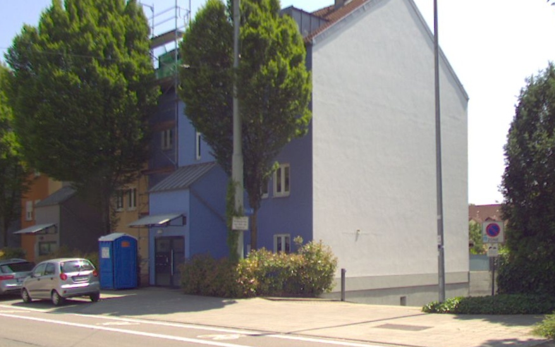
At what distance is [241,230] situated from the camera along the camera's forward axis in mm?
21226

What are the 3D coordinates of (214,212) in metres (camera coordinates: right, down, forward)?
(-2.52, 1.55, 25.86)

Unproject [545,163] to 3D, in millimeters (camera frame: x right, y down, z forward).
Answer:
(6302, -249, 14479)

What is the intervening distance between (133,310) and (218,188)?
7.95m

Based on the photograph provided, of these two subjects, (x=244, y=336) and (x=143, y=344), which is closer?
(x=143, y=344)

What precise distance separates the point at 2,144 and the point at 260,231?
58.8ft

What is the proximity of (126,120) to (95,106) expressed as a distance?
55.0 inches

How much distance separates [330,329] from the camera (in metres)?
13.1

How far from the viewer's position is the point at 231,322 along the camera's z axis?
15.3 meters

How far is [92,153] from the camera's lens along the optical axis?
90.8 feet

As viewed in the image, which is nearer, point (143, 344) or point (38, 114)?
point (143, 344)

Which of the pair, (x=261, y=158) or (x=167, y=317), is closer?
(x=167, y=317)

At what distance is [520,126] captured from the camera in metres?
15.8

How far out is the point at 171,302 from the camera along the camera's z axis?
21.1 meters

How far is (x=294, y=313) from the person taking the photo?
16.8m

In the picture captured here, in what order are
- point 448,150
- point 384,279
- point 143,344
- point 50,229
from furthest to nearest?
point 50,229, point 448,150, point 384,279, point 143,344

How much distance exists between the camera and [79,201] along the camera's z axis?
29596mm

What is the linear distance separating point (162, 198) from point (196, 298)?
5.86 m

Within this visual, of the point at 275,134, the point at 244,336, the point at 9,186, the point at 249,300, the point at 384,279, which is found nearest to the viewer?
the point at 244,336

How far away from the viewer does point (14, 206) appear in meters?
38.1

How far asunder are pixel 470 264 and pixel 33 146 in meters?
21.2

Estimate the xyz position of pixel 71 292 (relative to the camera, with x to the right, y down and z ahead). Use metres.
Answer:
(-6.70, 3.83, 21.00)

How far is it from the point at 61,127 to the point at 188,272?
914 centimetres
